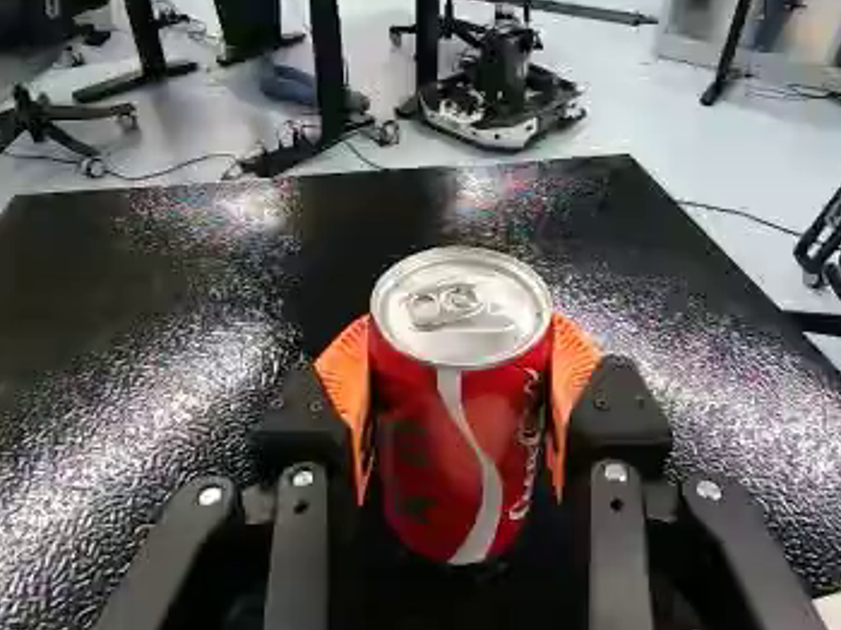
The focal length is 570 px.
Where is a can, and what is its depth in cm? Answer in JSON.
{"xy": [462, 313], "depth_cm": 17.0}
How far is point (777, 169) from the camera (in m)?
2.279
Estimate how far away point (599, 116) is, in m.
2.622
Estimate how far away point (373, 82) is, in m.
2.754
